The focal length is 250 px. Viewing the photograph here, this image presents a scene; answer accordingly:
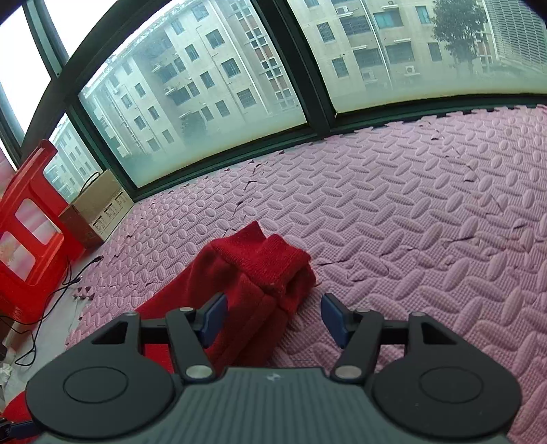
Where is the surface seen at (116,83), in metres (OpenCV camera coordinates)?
(-0.397, -0.388, 0.466)

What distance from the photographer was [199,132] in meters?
0.543

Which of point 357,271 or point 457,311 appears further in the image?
point 357,271

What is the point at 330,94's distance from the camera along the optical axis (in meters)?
0.417

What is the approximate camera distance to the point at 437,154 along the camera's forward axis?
0.839 feet

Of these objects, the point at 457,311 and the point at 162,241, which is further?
the point at 162,241

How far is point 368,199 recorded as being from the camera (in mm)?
252

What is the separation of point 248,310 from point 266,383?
10.0cm

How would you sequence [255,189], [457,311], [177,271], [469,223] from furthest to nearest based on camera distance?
[255,189] → [177,271] → [469,223] → [457,311]

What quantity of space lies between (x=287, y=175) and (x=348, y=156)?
3.66 inches

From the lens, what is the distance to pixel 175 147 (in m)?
0.585

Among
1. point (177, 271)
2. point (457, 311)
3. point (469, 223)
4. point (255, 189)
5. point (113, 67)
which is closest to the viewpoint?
point (457, 311)

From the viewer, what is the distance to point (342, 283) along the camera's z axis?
19.2cm

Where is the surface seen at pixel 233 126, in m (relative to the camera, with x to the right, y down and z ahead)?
(-0.086, -0.240, 0.517)

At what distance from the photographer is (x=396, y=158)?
285mm

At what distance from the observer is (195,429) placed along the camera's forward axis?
3.7 cm

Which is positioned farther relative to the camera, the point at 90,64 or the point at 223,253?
the point at 90,64

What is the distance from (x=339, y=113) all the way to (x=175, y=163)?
1.413 feet

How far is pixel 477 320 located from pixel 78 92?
0.912 m

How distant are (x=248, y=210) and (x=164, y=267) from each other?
0.455 feet

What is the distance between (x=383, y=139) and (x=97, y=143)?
74.1 cm

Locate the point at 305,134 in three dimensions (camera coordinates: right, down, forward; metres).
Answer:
(0.062, -0.193, 0.452)

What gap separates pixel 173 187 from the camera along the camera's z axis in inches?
23.31
